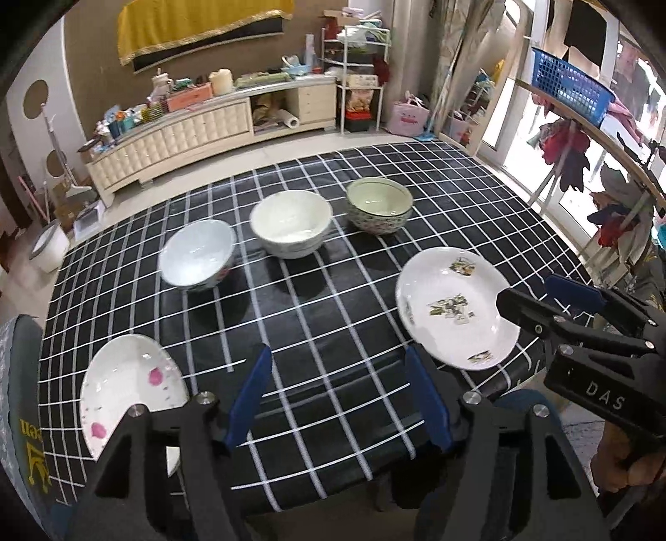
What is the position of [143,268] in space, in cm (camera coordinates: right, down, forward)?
(-32.4, -1.9, 33.7)

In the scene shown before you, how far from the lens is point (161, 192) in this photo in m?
1.170

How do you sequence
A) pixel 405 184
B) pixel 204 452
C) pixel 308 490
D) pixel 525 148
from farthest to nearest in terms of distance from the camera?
pixel 525 148 > pixel 405 184 > pixel 308 490 > pixel 204 452

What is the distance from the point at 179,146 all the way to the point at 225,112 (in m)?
0.348

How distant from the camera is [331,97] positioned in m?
1.394

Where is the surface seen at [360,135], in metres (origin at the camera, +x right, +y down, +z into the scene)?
(0.162, -1.009, 1.579)

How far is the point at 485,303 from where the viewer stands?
30.9 cm

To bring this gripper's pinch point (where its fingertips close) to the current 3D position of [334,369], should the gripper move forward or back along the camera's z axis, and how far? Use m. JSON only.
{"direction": "forward", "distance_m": 0.135}

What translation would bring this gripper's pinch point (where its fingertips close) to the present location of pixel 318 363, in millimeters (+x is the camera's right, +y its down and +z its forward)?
(-20, 58, 138)

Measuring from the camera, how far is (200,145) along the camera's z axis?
1.251 m

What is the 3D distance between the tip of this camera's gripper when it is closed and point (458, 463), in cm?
8.9

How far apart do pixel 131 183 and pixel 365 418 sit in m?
1.984

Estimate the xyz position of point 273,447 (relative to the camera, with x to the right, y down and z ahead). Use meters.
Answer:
(-0.064, 0.169, 0.211)

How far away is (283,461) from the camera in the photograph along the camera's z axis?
0.202m

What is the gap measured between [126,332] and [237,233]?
0.782 feet

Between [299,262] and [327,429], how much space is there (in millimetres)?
218

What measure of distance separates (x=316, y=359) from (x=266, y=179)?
0.375 meters

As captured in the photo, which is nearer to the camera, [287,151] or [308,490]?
[308,490]

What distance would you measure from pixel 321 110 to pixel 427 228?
4.933ft

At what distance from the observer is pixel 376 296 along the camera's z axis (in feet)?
1.057

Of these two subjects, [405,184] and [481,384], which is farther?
[405,184]

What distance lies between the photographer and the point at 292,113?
1482 mm

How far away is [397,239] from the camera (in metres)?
0.383

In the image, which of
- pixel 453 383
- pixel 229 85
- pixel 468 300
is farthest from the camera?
pixel 229 85

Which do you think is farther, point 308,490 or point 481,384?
point 481,384

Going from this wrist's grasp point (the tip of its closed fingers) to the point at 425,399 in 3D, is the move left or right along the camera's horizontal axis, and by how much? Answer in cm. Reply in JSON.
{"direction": "right", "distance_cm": 3.4}

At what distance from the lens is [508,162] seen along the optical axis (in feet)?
4.748
